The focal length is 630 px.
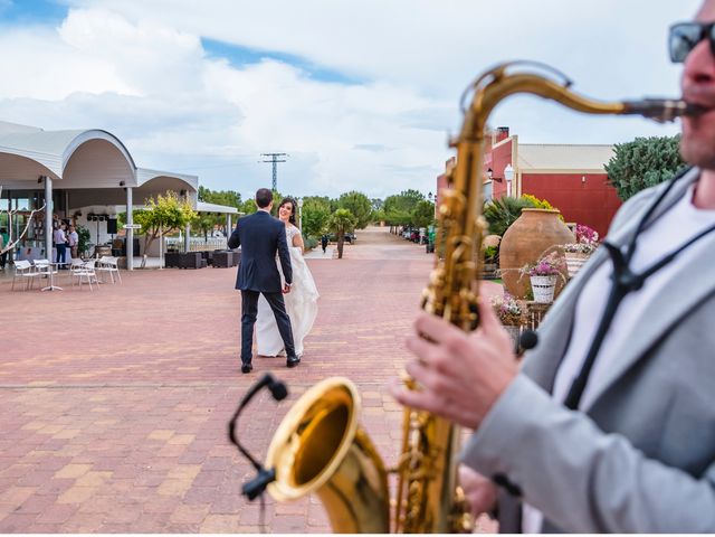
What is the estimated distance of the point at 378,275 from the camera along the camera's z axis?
896 inches

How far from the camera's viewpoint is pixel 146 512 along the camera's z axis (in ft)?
12.3

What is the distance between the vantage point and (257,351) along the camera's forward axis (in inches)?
327

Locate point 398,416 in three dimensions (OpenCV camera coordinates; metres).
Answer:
(0.35, 1.28, 5.43)

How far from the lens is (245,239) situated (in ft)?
23.2

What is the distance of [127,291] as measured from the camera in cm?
1711

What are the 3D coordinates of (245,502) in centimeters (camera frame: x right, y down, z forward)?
(-69, 143, 386)

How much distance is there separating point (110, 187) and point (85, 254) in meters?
7.21

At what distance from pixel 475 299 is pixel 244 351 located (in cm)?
624

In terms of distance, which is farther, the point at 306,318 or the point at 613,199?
the point at 613,199

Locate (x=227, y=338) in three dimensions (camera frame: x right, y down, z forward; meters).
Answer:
(-1.98, 1.06, 9.55)

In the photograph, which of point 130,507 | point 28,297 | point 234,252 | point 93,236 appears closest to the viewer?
point 130,507

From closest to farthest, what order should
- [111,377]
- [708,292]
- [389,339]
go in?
[708,292] < [111,377] < [389,339]

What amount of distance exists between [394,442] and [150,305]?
10317 millimetres

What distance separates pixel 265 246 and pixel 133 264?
930 inches

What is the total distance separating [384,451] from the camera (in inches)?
182

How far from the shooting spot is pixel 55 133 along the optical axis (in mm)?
21469

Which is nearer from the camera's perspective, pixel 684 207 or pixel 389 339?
pixel 684 207

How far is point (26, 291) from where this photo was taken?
672 inches

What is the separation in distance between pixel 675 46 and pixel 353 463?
106 cm

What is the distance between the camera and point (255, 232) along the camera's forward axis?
23.1 feet

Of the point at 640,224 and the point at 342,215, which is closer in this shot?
the point at 640,224

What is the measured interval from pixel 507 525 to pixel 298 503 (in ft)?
8.96
